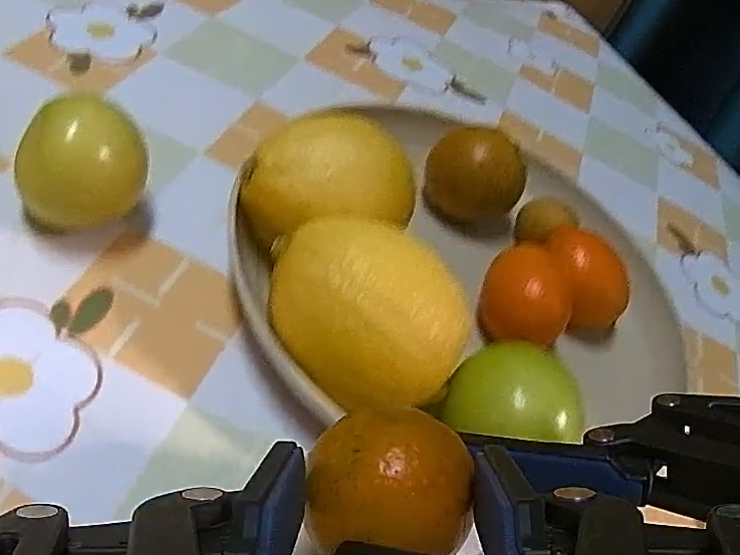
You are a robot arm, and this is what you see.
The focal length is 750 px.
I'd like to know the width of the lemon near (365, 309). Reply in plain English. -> Approximately 6.3 centimetres.
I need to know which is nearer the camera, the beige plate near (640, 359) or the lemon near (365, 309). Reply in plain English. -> The lemon is nearer the lens.
